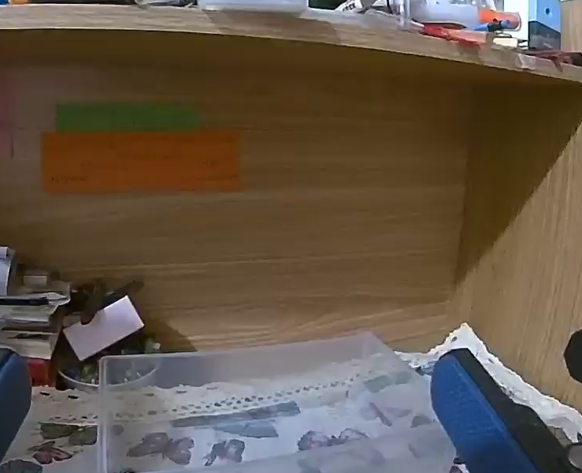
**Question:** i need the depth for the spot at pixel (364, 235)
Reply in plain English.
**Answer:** As far as I can tell, the spot at pixel (364, 235) is 59.3 cm from the camera.

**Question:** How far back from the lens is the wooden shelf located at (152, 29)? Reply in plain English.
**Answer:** The camera sees the wooden shelf located at (152, 29) at a depth of 25.0 cm.

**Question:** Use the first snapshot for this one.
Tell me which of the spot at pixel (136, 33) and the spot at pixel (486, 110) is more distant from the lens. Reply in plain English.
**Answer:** Between the spot at pixel (136, 33) and the spot at pixel (486, 110), the one lying at greater depth is the spot at pixel (486, 110).

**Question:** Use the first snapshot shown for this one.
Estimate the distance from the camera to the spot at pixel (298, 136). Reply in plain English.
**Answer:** In camera coordinates, the spot at pixel (298, 136) has a depth of 53.1 cm.

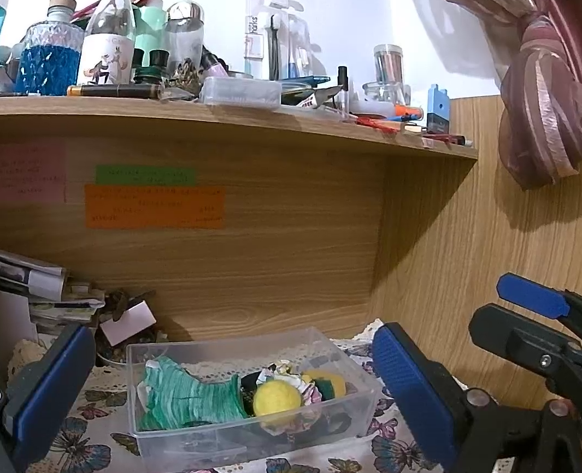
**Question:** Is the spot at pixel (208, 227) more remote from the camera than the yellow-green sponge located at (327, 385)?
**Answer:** Yes

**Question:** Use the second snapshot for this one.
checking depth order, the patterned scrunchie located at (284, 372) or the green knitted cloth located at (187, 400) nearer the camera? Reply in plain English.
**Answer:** Of the patterned scrunchie located at (284, 372) and the green knitted cloth located at (187, 400), the camera is closer to the green knitted cloth.

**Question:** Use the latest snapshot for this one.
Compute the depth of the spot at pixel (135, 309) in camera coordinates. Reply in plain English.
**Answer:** The distance between the lens and the spot at pixel (135, 309) is 40.3 cm.

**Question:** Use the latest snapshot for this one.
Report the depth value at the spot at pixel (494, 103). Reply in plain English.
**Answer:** The camera's distance to the spot at pixel (494, 103) comes out to 40.4 cm.

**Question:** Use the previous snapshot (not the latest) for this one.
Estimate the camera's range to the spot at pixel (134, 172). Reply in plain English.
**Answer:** The distance from the camera to the spot at pixel (134, 172) is 47.3 cm.

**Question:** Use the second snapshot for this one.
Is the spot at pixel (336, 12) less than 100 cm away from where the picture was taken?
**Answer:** Yes

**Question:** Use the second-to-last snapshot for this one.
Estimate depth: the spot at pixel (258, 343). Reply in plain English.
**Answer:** Measured from the camera, the spot at pixel (258, 343) is 57.4 cm away.

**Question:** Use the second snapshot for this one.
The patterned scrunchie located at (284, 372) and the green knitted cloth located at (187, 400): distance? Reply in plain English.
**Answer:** The distance of the patterned scrunchie located at (284, 372) from the green knitted cloth located at (187, 400) is about 11.6 cm.

